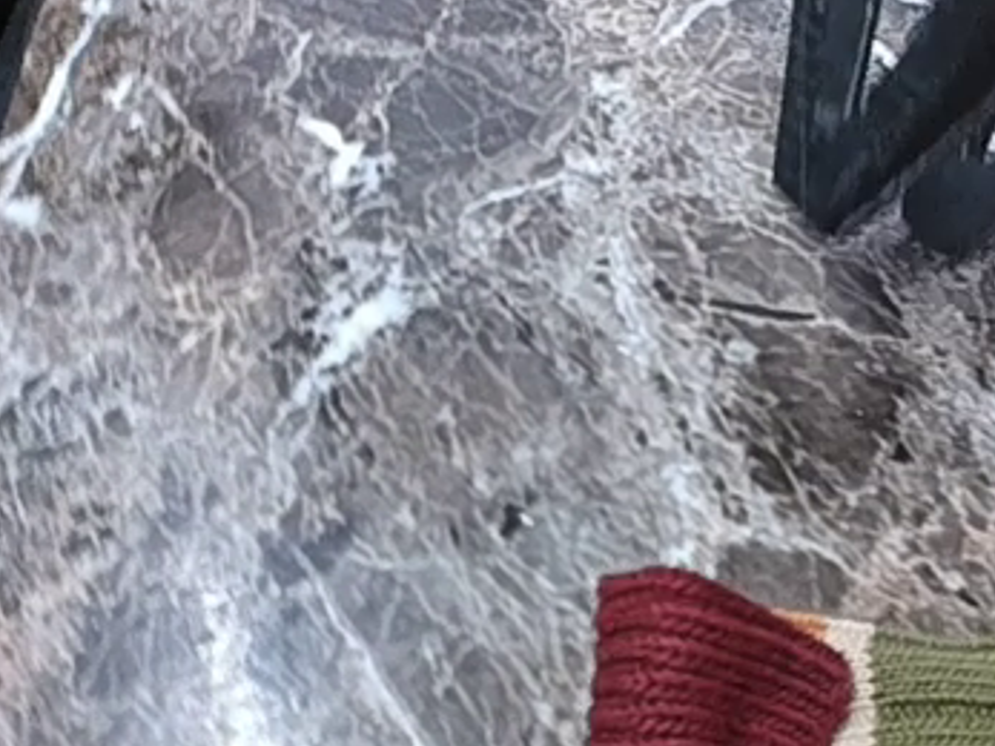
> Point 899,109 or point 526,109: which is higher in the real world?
point 899,109
